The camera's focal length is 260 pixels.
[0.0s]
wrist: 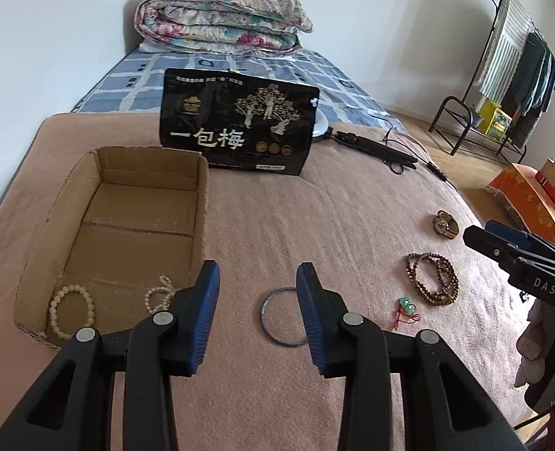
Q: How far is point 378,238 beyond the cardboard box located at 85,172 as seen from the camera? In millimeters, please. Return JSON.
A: {"answer_mm": 115}
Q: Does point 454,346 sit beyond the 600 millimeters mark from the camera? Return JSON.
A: {"answer": false}
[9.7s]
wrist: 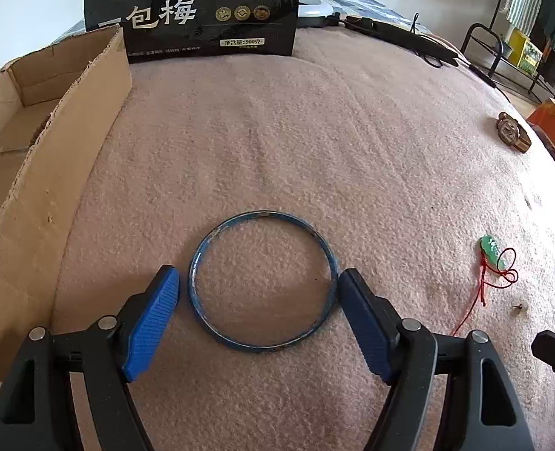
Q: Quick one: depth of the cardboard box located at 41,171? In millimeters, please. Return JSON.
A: {"answer_mm": 79}
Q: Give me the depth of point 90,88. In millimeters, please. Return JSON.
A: {"answer_mm": 111}
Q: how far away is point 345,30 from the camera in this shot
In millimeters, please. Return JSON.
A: {"answer_mm": 320}
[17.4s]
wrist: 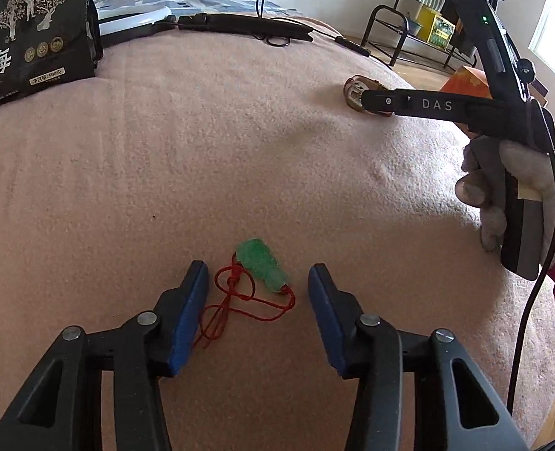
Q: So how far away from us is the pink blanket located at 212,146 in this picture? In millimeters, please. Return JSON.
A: {"answer_mm": 167}
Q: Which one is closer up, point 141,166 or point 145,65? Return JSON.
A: {"answer": "point 141,166"}
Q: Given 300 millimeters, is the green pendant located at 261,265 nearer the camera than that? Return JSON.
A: {"answer": true}
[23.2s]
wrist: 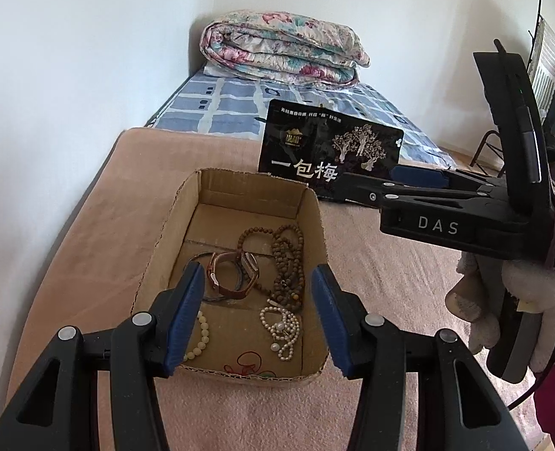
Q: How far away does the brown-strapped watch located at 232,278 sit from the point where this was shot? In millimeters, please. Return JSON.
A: {"answer_mm": 303}
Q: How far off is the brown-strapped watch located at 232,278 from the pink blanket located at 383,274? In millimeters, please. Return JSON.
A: {"answer_mm": 213}
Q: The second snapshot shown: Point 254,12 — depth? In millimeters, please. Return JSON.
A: {"answer_mm": 198}
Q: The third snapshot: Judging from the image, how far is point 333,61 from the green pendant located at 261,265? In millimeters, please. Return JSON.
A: {"answer_mm": 324}
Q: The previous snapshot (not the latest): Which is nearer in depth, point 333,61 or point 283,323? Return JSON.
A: {"answer": "point 283,323"}
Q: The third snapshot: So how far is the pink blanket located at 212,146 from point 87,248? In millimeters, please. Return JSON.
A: {"answer_mm": 104}
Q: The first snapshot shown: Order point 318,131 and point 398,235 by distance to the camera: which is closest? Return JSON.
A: {"answer": "point 398,235"}
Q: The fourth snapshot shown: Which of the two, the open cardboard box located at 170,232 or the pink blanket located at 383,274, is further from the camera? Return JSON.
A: {"answer": "pink blanket"}
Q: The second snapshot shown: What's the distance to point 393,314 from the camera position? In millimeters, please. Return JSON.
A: {"answer_mm": 83}
